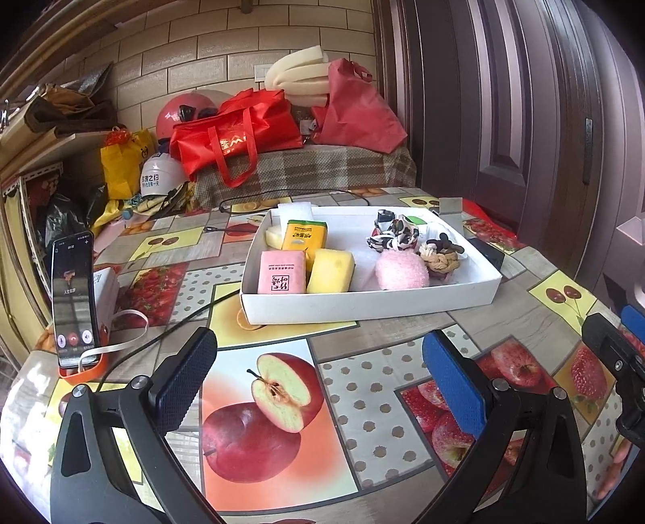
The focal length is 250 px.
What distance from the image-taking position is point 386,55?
0.715 m

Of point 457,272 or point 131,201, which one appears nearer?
point 457,272

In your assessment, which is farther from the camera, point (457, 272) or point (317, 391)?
point (457, 272)

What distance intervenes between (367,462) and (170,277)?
1.162 ft

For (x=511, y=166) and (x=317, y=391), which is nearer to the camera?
(x=317, y=391)

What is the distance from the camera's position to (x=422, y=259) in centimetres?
28.0

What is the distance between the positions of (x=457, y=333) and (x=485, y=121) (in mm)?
797

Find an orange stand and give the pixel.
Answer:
[98,370]

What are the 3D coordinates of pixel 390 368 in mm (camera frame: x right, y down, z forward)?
(62, 92, 200)

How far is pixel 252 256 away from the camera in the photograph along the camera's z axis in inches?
12.00

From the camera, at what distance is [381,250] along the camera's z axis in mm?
319

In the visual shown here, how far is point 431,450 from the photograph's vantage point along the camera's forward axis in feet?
0.417

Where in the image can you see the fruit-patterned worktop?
(363, 386)

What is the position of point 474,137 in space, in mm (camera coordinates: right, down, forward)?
(557, -454, 682)

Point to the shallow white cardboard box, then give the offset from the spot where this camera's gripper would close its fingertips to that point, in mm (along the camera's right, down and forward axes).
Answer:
(363, 298), offset (41, -2, 101)

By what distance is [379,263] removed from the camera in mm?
287

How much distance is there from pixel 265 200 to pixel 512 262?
58.3 cm

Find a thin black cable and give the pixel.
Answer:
(182, 322)

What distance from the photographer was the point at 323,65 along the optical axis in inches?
24.53

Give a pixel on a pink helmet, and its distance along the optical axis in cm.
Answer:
(177,114), 63.3 cm

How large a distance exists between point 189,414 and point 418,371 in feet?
0.654

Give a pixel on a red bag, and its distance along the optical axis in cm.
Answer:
(234, 133), 62.8 cm

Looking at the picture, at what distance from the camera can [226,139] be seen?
0.629 metres
